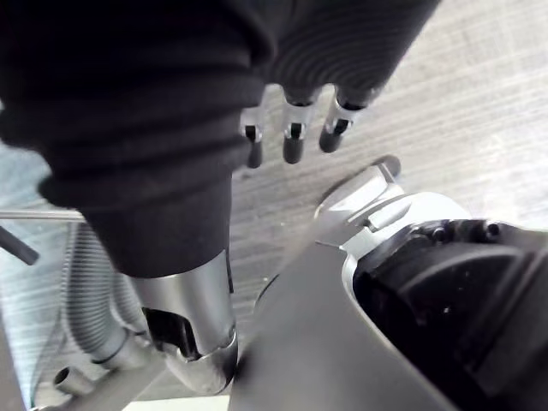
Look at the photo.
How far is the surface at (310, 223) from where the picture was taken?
~58.9 centimetres
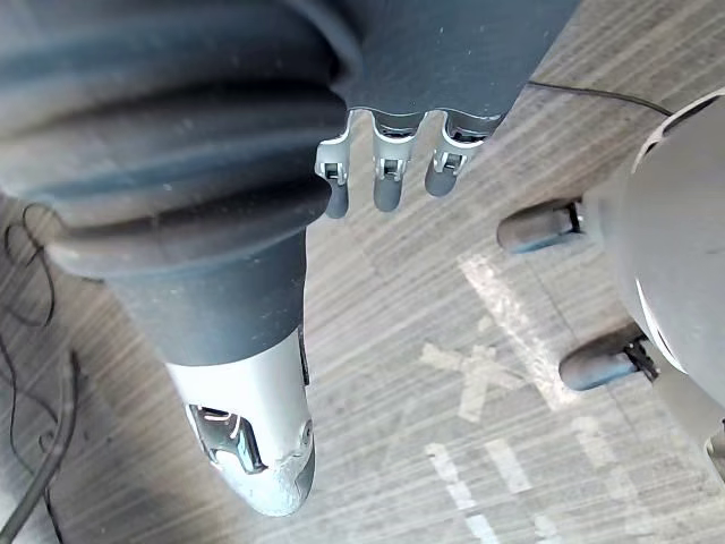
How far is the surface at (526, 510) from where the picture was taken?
~67.6 centimetres
